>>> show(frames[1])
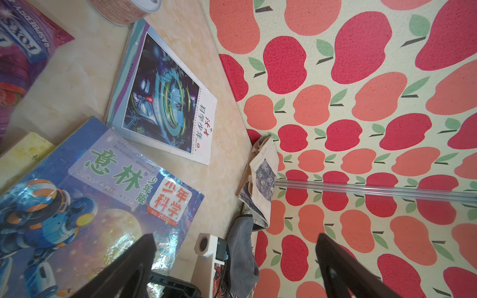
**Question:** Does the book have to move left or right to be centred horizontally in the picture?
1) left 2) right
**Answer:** 2

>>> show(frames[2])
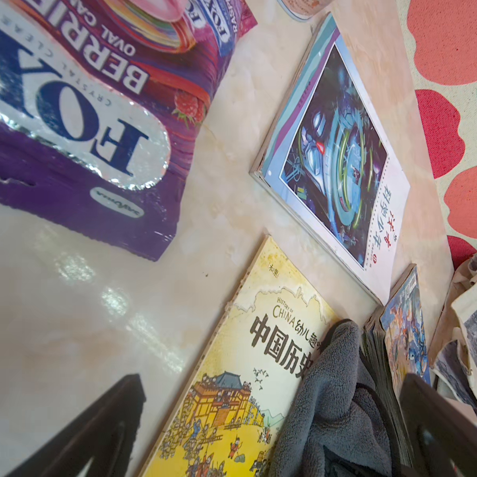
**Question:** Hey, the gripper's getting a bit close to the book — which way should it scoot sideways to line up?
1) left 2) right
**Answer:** 2

